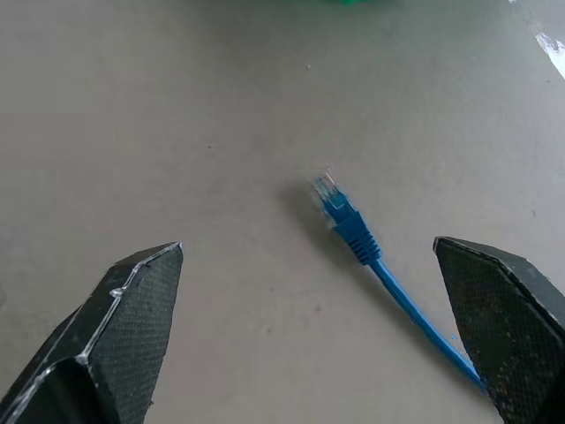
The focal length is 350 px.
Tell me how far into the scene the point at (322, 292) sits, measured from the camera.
14.6 cm
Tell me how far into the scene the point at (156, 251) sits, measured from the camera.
8.6 cm
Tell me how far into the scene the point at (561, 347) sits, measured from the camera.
5.7 cm
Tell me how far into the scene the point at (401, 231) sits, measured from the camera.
15.5 cm
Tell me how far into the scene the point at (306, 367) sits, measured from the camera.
13.9 cm
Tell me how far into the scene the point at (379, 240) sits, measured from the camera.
15.3 cm
